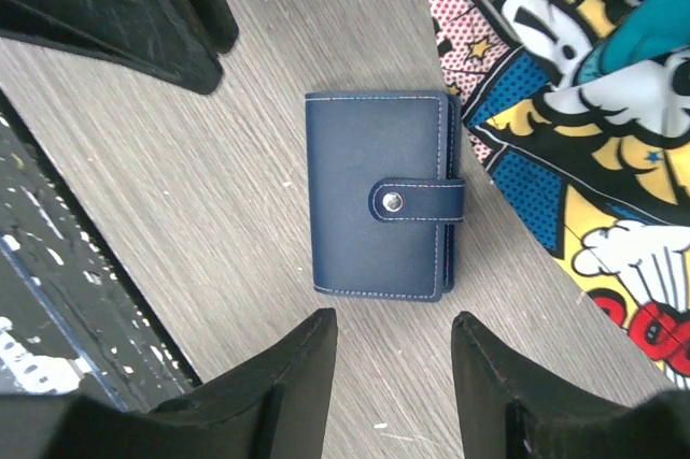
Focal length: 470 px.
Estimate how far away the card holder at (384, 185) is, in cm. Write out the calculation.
Physical span ~ 10.2 cm
Opposite edges: (384, 91), (388, 298)
Apparent span = sqrt((388 - 384)**2 + (298 - 91)**2) = 207 px
Depth = focal length * physical span / apparent span = 470 * 10.2 / 207 = 23.2 cm
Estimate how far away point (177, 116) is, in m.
0.263
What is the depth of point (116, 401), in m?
0.325
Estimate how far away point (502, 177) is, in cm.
23.6
